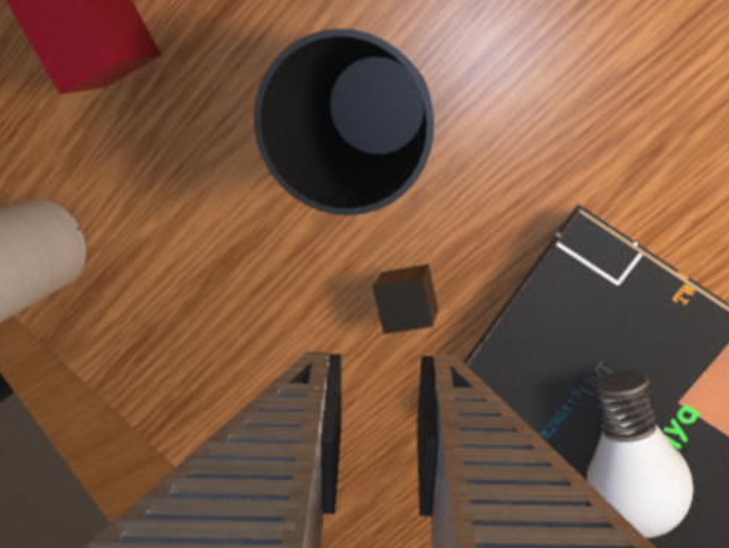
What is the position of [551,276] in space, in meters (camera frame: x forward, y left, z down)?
(0.416, -0.093, 0.001)

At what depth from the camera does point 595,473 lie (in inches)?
15.98

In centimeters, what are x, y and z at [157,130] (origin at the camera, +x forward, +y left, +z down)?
(45.8, 11.1, -7.7)

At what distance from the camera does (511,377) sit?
0.436 metres

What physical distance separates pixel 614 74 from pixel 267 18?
174 mm

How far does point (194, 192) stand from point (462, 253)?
0.150 m

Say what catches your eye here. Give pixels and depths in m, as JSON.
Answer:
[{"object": "block", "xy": [68, 9], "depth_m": 0.401}, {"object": "bulb", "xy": [638, 458], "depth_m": 0.390}, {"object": "can", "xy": [0, 266], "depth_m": 0.409}, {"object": "cube", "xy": [406, 299], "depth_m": 0.430}, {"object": "cup", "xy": [344, 121], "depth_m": 0.433}, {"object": "book", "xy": [706, 390], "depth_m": 0.417}]

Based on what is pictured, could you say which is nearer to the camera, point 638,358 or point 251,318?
point 638,358

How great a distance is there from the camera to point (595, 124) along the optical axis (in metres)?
0.412

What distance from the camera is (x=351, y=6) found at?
42.0 centimetres

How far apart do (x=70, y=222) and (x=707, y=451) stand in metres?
0.363

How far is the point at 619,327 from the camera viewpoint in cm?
41.7

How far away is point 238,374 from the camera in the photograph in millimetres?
492

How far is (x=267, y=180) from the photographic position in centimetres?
45.4

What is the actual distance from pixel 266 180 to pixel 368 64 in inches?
3.29

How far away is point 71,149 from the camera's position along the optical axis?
1.547 ft
